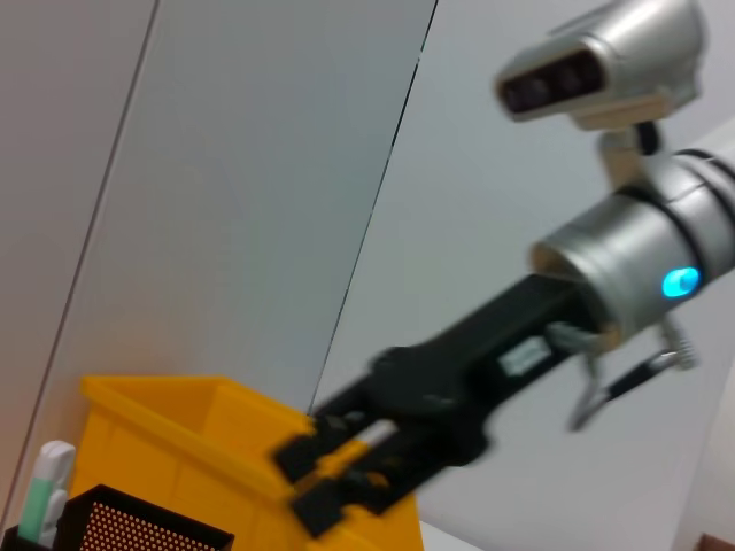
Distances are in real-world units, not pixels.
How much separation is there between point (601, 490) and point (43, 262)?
0.578 m

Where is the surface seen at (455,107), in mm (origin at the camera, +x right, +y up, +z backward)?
(108, 194, -792)

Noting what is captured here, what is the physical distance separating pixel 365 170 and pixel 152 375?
34.4 cm

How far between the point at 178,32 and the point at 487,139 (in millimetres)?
412

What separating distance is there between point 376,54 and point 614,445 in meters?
0.467

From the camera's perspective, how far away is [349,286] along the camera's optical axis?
0.830 m

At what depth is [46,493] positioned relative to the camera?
0.904 ft

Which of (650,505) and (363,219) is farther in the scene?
(363,219)

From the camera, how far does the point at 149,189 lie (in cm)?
47.9

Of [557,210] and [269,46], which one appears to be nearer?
[269,46]

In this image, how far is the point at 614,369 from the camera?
2.374 ft

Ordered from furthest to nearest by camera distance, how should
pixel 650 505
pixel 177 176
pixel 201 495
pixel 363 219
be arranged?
pixel 363 219 → pixel 650 505 → pixel 177 176 → pixel 201 495

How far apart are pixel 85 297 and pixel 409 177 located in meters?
0.442

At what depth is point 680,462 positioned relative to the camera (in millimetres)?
701

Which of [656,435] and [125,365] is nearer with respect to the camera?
[125,365]

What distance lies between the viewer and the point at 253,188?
58.7 cm

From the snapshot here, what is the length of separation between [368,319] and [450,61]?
31.0cm

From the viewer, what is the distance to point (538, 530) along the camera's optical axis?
74.4 centimetres

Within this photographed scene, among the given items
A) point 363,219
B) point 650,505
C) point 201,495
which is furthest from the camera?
point 363,219

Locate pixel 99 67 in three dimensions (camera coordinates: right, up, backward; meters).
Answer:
(-0.151, 0.123, -0.411)

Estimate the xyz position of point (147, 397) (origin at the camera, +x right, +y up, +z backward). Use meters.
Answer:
(-0.153, -0.086, -0.506)

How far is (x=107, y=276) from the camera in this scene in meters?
0.469

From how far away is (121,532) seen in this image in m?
0.335
